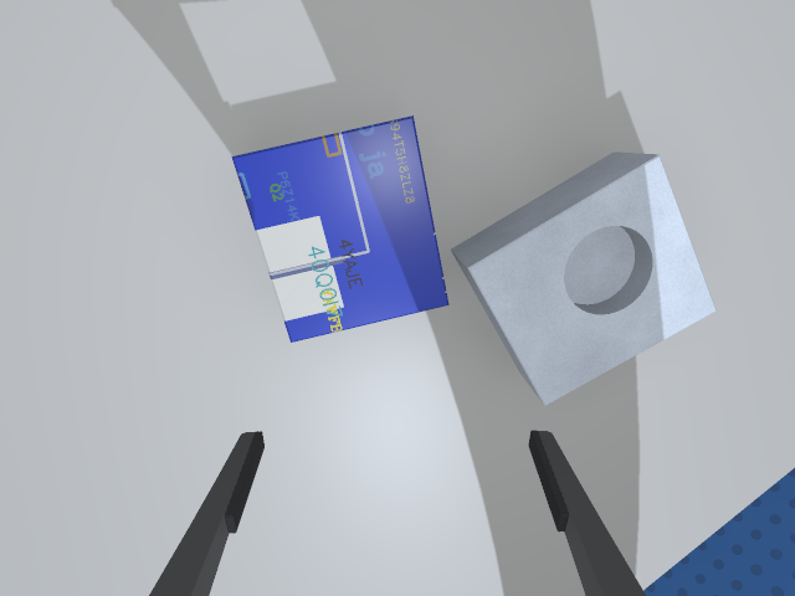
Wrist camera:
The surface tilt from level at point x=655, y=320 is 0°.
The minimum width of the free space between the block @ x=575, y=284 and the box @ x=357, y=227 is 0.8 centimetres.
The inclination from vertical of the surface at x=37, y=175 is 90°.
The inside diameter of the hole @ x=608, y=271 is 3.3 centimetres.
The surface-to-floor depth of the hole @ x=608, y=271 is 1.1 centimetres.
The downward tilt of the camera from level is 71°.
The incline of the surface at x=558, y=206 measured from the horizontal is 89°.
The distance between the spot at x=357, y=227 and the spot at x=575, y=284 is 8.8 centimetres.
